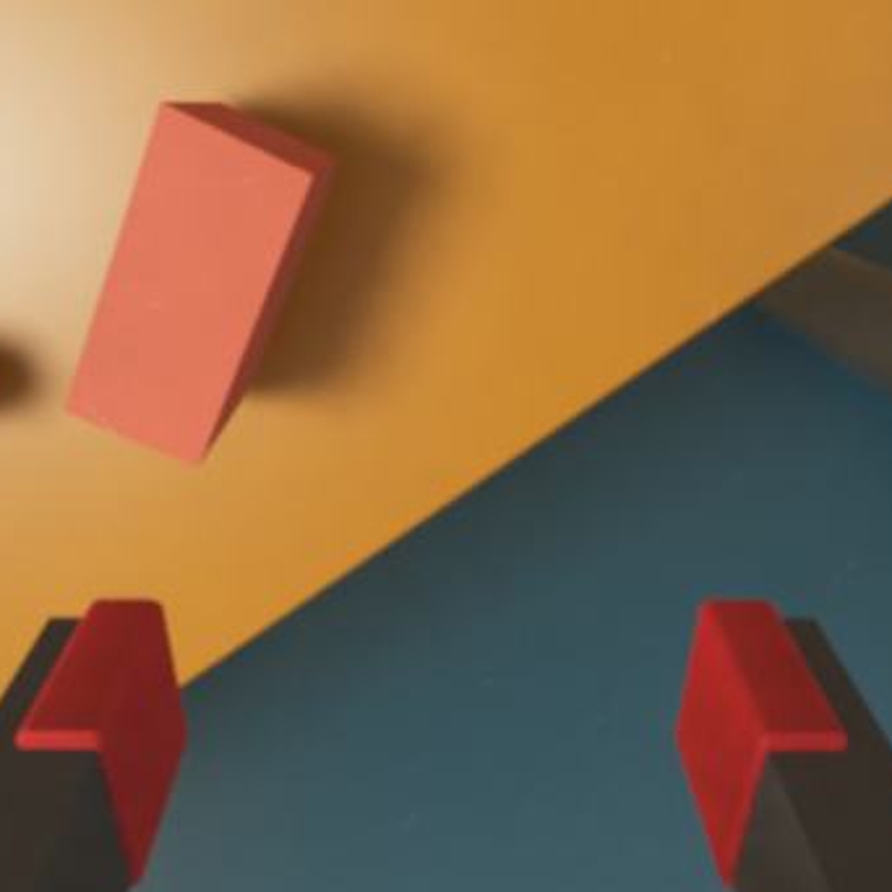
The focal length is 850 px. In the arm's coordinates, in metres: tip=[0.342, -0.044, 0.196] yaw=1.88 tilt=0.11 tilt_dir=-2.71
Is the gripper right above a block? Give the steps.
Block: pixel (196, 277)
Where the gripper would land: (440, 293)
Offset right in the picture ≈ -0.065 m
Offset up in the picture ≈ 0.017 m
Picture right, in the arm's axes = (cos(yaw), sin(yaw)) = (cos(1.88), sin(1.88)) = (-0.304, 0.953)
Picture up, in the arm's axes = (-sin(yaw), cos(yaw)) = (-0.953, -0.304)
Move = offset right * picture right + offset up * picture up = -0.065 * (-0.304, 0.953) + 0.017 * (-0.953, -0.304) = (0.004, -0.067) m
New position = tip + move = (0.342, -0.044) + (0.004, -0.067) = (0.346, -0.111) m
Distance to move = sqrt(0.004^2 + (-0.067)^2) = 0.067 m
Lined up (within 0.02 m)? 0.067 >= 0.02, so no
